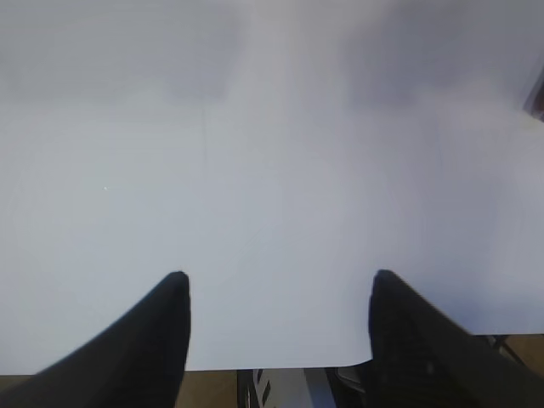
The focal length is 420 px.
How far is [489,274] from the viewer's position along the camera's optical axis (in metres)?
0.301

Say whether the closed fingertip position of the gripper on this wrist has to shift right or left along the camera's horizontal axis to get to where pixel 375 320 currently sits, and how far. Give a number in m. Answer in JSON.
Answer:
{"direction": "right", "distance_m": 0.026}

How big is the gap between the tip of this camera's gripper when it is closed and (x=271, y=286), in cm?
17.2

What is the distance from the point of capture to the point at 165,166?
25.8 centimetres

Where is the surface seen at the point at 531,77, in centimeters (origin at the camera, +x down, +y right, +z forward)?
(-7.0, 16.2, 26.3)

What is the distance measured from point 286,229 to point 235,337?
8.9cm

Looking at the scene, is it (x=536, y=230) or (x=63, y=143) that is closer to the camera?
(x=63, y=143)

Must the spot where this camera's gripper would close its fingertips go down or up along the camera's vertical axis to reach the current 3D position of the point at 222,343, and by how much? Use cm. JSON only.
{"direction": "down", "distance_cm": 7.8}

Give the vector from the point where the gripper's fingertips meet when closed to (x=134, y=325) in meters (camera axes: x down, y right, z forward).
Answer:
(-0.004, -0.031, -0.033)

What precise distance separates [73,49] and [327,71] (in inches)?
5.69

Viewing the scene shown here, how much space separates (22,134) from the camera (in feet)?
0.805

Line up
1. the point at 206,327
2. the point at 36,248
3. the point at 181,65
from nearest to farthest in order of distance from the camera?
the point at 181,65
the point at 36,248
the point at 206,327

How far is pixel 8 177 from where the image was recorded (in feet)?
0.826

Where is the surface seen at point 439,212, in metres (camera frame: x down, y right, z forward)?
(0.015, 0.113, 0.283)

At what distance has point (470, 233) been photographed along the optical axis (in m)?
0.290

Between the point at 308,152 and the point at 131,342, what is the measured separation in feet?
0.643

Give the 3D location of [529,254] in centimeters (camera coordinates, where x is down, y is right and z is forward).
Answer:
(4.6, 18.3, 29.9)

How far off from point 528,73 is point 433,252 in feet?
0.422

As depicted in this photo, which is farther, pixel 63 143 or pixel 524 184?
pixel 524 184

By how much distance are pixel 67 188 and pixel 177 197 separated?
6.5cm

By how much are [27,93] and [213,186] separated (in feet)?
0.384

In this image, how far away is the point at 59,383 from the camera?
67mm

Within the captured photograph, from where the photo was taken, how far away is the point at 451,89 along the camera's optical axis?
260 millimetres

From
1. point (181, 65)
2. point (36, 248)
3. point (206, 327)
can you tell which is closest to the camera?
point (181, 65)

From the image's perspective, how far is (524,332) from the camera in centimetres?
31.8

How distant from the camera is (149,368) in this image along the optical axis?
86 millimetres

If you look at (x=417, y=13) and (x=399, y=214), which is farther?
(x=399, y=214)
